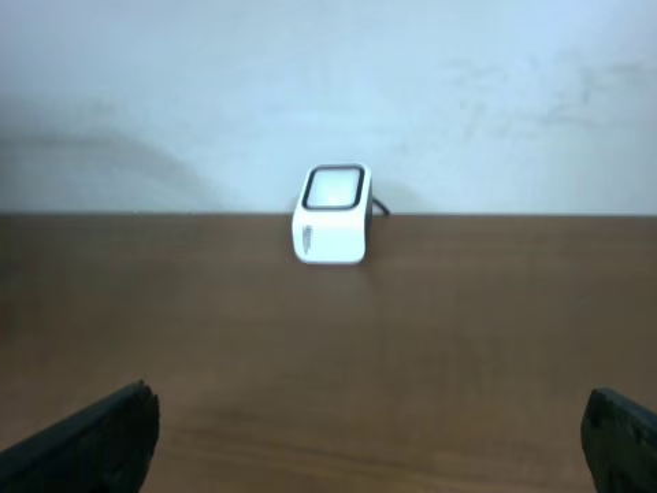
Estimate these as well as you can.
Prompt: What's the z-distance of the spot at (303,19) from the camera in cm? Answer in a sentence.
Response: From the lens, the spot at (303,19) is about 56.8 cm away.

Prompt: closest to cam between the spot at (274,440) and the spot at (208,52)? Answer in a sentence.
Response: In the depth comparison of the spot at (274,440) and the spot at (208,52), the closer one is the spot at (274,440).

Prompt: Find the distance between the spot at (286,171) and the camera. Use cm. Answer in a sentence.
Response: The range from the camera to the spot at (286,171) is 68.0 cm.

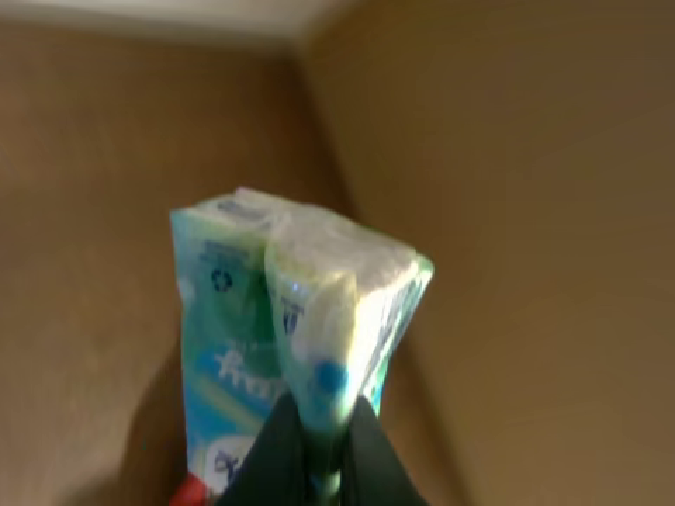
Prompt: What's the z-distance of the spot at (42,163) from the camera in cm? Answer in a sentence.
Response: From the lens, the spot at (42,163) is about 33.1 cm away.

Prompt: Find the distance between the spot at (568,73) and the camera. Use cm. Answer in a sentence.
Response: The range from the camera to the spot at (568,73) is 45.9 cm.

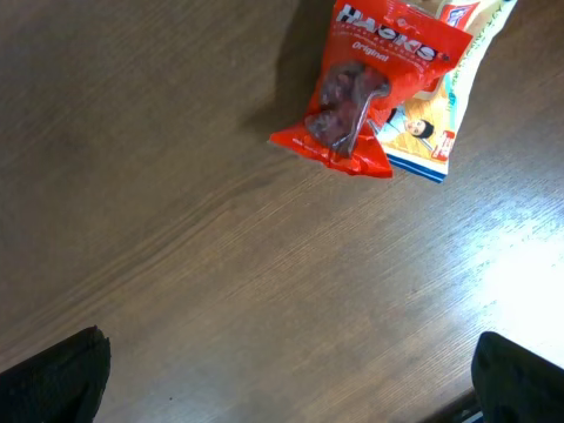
Prompt: What's the z-distance of the spot at (387,402) from the camera in cm? Answer in a sentence.
Response: From the lens, the spot at (387,402) is about 41.4 cm away.

Prompt: Find the distance between the spot at (216,311) and the camera. Use cm. Answer in a sentence.
Response: The range from the camera to the spot at (216,311) is 41.2 cm.

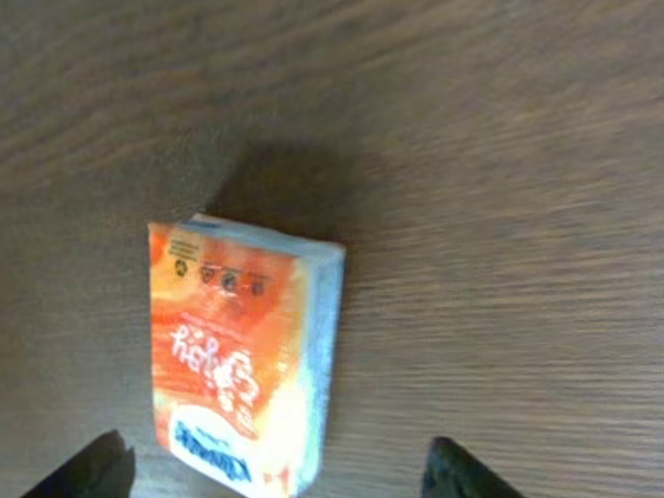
Prompt: What's the z-distance of the spot at (567,376) from the camera in cm? Answer in a sentence.
Response: From the lens, the spot at (567,376) is about 13.8 cm away.

Prompt: Find the distance between the spot at (161,31) and the camera. Use cm. Answer in a sentence.
Response: The range from the camera to the spot at (161,31) is 16.4 cm.

